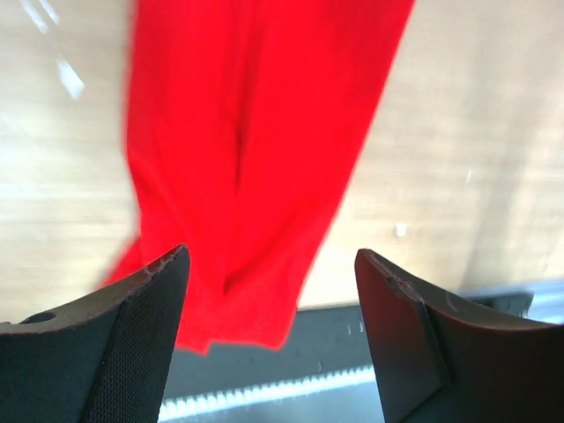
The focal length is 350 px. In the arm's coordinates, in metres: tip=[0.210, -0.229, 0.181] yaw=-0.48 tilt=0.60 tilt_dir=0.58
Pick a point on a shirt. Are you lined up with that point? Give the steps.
Shirt: at (256, 150)
Where the gripper would land if it went straight down: (213, 166)
Gap right in the picture ≈ 0.038 m
Gap up in the picture ≈ 0.013 m
Picture right, in the arm's axes = (cos(yaw), sin(yaw)) = (cos(-0.48), sin(-0.48)) = (0.887, -0.462)
Picture up, in the arm's axes = (-sin(yaw), cos(yaw)) = (0.462, 0.887)
Move = gap right × picture right + gap up × picture up = 0.038 × (0.887, -0.462) + 0.013 × (0.462, 0.887) = (0.040, -0.006) m
Target = tip + move = (0.210, -0.229) + (0.040, -0.006) = (0.250, -0.235) m
Distance to move = √(0.040² + (-0.006)²) = 0.040 m
Lined up (within 0.02 m)? 0.040 ≥ 0.02, so no
